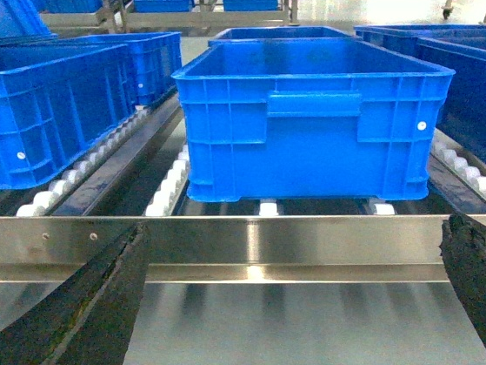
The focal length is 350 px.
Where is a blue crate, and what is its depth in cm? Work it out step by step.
Position in the image: (323, 117)
Opposite edges: (186, 121), (435, 117)
Size in the image = √((435 − 186)² + (121 − 117)²) = 249 px
True size ≈ 29.0 cm
Distance from the camera = focal length × true size / size in the image = 350 × 29.0 / 249 = 40.8 cm
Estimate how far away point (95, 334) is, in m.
0.072
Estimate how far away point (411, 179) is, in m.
0.429
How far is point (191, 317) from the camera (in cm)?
70.1
